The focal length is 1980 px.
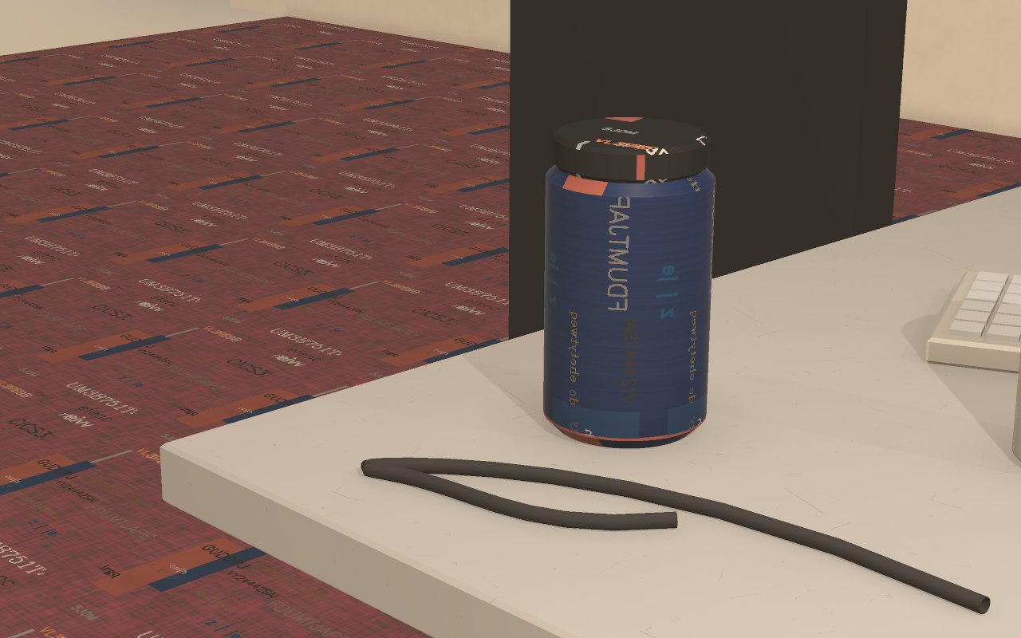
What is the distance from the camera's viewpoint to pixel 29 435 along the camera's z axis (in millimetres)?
2815

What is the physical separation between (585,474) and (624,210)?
0.115 meters

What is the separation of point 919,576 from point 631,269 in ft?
0.628

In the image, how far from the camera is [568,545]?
798mm

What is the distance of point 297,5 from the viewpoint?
20.462ft

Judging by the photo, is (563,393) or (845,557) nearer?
(845,557)

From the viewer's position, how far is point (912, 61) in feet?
15.797

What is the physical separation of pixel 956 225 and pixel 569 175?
1.549ft

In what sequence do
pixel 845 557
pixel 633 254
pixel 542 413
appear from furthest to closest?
pixel 542 413
pixel 633 254
pixel 845 557

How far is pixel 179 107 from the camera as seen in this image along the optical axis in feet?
16.246

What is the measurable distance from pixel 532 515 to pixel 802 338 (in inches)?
11.18

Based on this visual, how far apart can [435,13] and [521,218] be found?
3.315 meters

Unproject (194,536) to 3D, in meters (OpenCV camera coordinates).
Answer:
(-0.397, 0.273, 2.487)

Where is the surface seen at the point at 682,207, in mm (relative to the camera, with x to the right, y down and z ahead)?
(75, -49, 863)

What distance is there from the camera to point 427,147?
4539 mm

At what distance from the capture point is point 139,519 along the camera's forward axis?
8.317 feet

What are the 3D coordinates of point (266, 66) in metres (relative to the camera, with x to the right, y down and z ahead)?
(-0.675, -0.697, 5.472)

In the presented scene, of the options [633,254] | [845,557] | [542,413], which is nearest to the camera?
[845,557]

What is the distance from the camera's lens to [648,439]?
2.923 ft

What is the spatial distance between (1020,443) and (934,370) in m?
0.131

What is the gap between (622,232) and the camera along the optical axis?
86.1 centimetres
